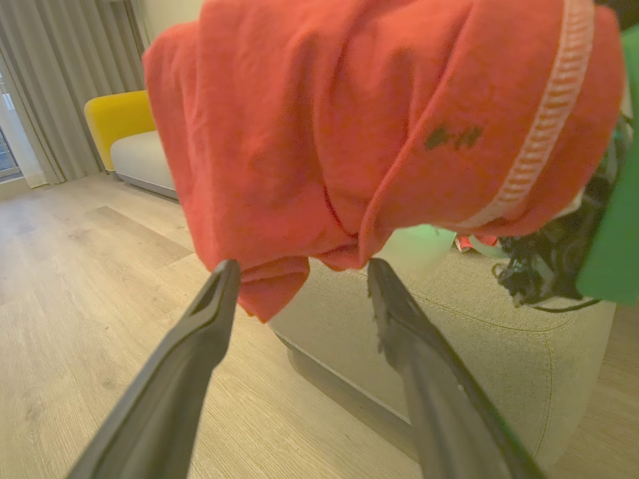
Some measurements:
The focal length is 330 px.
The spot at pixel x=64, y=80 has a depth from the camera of 115.2 inches.
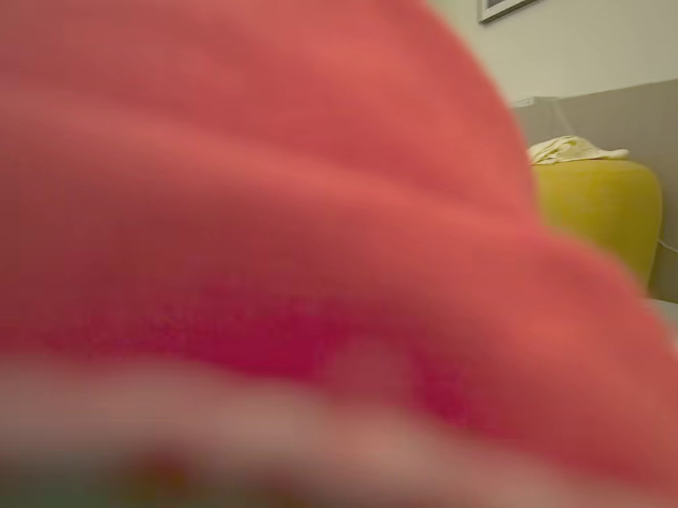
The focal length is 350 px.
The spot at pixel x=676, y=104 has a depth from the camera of 31.9 inches.
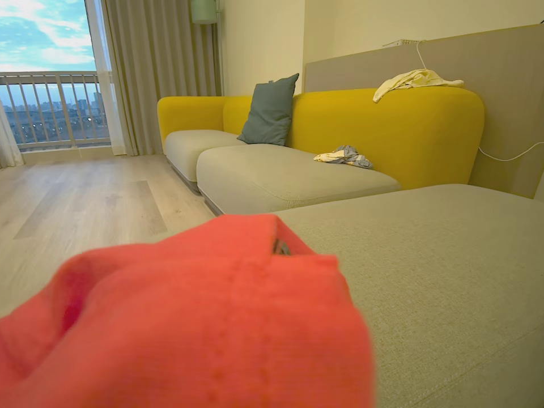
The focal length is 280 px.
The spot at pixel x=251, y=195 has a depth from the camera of 41.5 inches.
